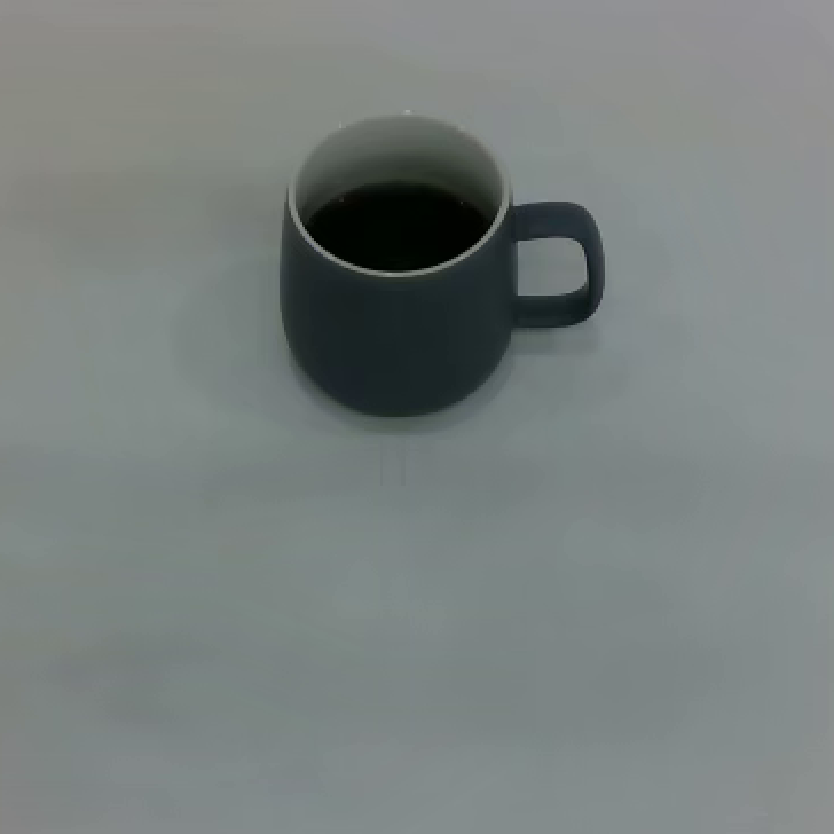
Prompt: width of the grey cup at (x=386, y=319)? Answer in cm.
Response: Approximately 10.2 cm

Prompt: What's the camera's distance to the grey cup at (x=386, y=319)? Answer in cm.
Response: Approximately 50.8 cm

